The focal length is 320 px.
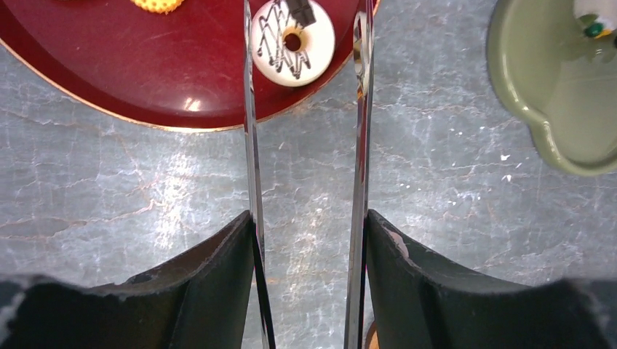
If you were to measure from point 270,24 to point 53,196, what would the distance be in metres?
0.220

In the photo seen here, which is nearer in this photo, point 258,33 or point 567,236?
point 258,33

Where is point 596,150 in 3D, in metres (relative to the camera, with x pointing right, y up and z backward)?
(0.327, 0.030, -0.360)

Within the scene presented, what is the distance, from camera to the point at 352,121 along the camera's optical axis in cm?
29.4

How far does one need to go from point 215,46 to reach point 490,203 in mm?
323

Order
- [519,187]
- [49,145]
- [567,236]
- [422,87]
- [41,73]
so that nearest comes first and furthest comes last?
[41,73], [49,145], [422,87], [519,187], [567,236]

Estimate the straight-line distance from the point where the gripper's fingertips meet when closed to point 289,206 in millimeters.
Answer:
149

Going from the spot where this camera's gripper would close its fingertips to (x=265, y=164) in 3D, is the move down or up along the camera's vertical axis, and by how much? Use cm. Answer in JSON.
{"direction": "up", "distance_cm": 2.9}

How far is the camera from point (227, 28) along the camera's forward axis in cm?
25.1

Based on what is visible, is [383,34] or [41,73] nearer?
[41,73]

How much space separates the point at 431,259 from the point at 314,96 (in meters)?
0.218

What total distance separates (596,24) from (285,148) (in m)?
0.327

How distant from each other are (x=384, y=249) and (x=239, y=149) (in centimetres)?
20.0

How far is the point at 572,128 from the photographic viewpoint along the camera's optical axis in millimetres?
348

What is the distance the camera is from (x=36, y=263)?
0.844ft

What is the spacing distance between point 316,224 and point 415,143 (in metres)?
0.127

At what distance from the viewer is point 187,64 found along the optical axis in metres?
0.249

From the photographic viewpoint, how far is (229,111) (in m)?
0.261

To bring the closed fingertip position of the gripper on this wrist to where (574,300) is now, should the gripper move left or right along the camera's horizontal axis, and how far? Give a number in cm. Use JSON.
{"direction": "right", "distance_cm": 3.0}

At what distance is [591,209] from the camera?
386 mm

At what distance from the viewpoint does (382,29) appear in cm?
28.2

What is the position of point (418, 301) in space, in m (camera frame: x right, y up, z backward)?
(0.024, -0.028, -0.071)

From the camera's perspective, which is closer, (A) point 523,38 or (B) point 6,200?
(B) point 6,200

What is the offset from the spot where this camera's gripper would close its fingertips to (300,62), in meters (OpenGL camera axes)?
(-0.008, 0.106, -0.092)

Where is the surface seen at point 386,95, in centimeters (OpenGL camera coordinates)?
(6.9, 7.6, -29.6)

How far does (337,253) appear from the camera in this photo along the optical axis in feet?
1.045

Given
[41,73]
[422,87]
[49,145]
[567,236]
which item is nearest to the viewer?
[41,73]
